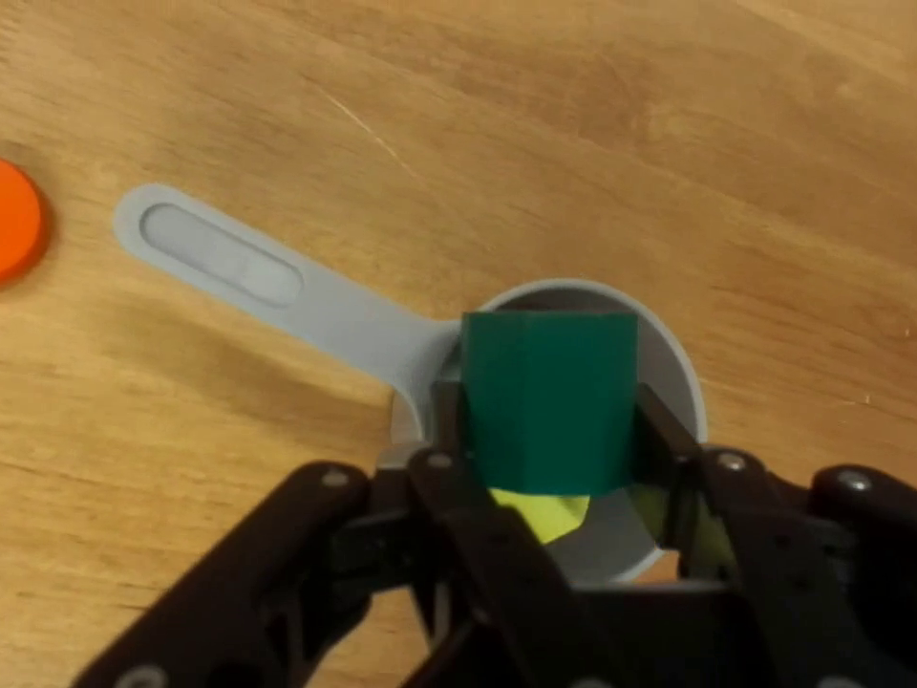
Question: the green block, width
Tell me briefly.
Answer: The breadth of the green block is about 36 mm.

Question: distance camera the green block
Tell me briefly.
Answer: The range from the camera to the green block is 146 mm.

